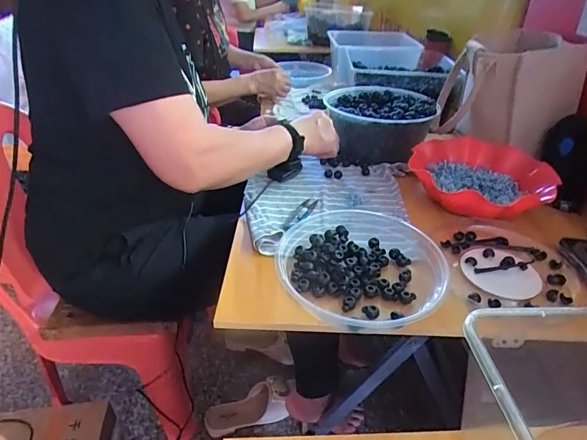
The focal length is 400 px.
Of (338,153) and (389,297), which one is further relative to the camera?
(338,153)

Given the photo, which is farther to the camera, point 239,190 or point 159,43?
point 239,190

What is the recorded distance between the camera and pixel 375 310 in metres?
0.472

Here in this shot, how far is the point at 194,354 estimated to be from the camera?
3.665 ft

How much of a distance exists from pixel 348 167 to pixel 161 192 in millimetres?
391

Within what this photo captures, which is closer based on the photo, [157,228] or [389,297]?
[389,297]

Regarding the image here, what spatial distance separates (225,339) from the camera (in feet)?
3.616

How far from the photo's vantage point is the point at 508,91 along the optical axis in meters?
0.927

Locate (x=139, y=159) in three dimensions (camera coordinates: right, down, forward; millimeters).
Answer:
(-236, -94, 619)

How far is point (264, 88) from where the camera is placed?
1.674m

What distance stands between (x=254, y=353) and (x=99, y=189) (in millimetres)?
613

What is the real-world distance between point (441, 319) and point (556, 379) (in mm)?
132

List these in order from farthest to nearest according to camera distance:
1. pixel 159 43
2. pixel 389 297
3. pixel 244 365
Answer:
1. pixel 244 365
2. pixel 159 43
3. pixel 389 297

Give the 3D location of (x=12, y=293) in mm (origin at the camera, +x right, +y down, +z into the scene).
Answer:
(-569, 148, 814)

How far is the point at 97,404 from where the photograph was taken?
807 mm

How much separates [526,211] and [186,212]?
1.953 feet

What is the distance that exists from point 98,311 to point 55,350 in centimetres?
12.4

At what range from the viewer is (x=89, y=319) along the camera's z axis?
0.758 metres

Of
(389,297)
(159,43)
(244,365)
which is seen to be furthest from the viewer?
(244,365)

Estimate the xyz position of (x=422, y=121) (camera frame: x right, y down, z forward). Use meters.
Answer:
(0.284, -0.217, 0.886)

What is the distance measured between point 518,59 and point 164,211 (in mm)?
807

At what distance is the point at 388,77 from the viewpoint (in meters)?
1.547

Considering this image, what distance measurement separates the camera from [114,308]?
721mm
